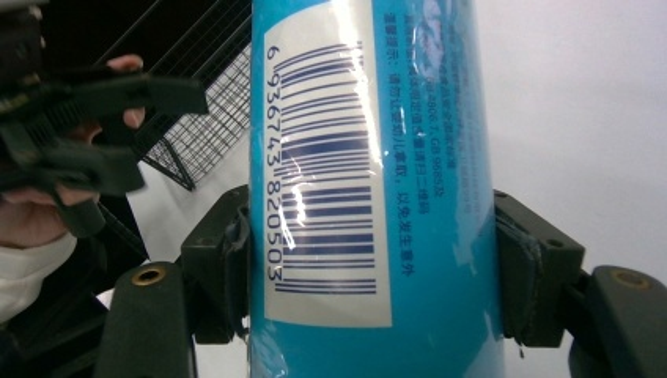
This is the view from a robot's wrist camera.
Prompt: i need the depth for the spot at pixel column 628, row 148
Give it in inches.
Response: 6.8

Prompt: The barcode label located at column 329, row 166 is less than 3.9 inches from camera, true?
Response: Yes

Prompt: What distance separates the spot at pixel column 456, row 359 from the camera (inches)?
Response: 2.5

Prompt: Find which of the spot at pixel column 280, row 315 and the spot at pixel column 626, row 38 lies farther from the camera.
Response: spot at pixel column 626, row 38

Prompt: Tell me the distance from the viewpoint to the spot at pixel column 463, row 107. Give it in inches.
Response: 2.8

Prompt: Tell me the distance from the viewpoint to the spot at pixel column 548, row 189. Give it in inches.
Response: 7.2

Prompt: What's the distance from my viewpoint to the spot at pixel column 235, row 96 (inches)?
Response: 16.3

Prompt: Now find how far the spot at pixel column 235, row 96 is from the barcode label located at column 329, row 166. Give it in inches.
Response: 15.0

